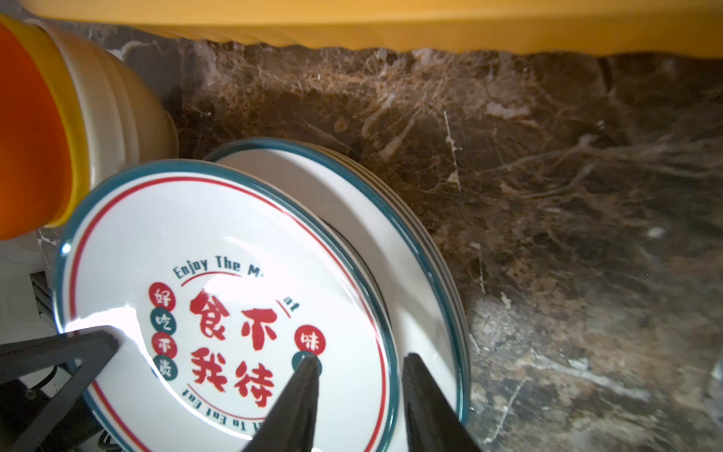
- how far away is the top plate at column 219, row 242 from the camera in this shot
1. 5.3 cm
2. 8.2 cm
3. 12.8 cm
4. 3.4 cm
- 3
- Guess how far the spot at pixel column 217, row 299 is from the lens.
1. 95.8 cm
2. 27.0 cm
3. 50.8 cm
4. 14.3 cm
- 4
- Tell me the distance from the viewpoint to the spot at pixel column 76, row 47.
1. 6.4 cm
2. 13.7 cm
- 2
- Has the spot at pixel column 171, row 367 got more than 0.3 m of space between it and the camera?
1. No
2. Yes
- 1
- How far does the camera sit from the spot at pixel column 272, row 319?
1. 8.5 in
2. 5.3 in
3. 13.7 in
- 2
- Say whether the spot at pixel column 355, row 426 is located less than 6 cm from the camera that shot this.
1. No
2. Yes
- 1
